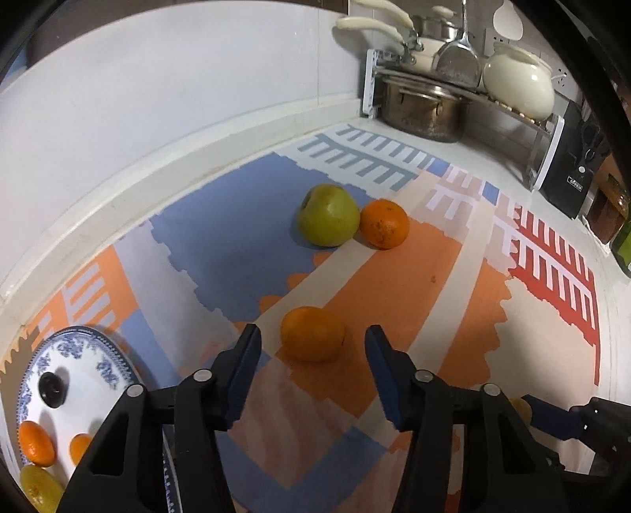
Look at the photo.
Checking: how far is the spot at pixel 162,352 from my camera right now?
Estimated at 13.2 cm.

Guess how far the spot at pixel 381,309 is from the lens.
About 15.6 cm from the camera.

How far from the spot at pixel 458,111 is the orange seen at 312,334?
Looks like 49.4 cm.

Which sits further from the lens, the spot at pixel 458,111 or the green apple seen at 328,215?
The spot at pixel 458,111 is farther.

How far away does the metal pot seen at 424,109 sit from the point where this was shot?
Maybe 34.2 cm.

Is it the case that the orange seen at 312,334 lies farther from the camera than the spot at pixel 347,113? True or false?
false

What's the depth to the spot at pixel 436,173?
Roughly 28.6 cm.

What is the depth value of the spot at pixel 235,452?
Roughly 9.7 cm.

